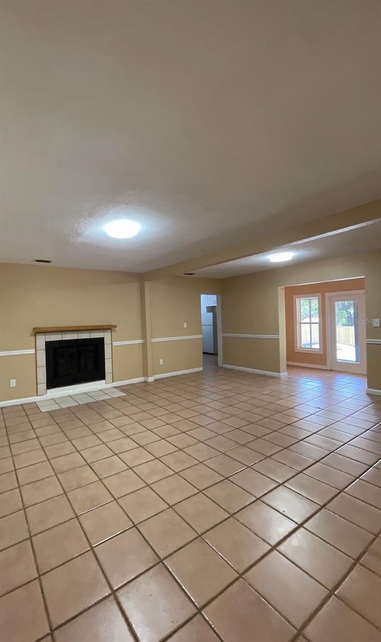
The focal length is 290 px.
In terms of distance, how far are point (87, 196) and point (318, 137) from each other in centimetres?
157

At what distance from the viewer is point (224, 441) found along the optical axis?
310 cm

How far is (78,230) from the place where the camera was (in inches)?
117

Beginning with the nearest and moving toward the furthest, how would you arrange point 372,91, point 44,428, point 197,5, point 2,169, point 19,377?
1. point 197,5
2. point 372,91
3. point 2,169
4. point 44,428
5. point 19,377

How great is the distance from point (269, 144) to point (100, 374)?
499 centimetres

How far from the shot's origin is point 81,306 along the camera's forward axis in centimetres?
540

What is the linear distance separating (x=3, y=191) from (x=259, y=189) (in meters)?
1.83

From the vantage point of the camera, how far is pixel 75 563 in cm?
163

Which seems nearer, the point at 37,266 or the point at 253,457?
the point at 253,457

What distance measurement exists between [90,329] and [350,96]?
16.3 ft

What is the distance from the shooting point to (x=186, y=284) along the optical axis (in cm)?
683

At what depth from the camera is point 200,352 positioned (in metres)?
7.14

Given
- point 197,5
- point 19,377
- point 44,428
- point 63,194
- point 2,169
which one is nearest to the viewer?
point 197,5

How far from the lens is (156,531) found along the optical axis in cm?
185

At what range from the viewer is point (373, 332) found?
15.0 feet

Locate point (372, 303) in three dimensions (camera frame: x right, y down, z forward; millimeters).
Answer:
(2848, -269, 4547)

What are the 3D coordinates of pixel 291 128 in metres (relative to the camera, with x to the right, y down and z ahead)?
(0.51, -0.97, 1.47)

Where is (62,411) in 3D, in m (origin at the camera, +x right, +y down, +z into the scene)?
(-1.89, 1.33, 4.29)

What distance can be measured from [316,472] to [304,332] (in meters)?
5.38

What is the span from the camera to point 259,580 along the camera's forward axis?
149 centimetres

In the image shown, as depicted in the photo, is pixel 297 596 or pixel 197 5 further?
pixel 297 596

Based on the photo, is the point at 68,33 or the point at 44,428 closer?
the point at 68,33

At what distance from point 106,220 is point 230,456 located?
2493mm
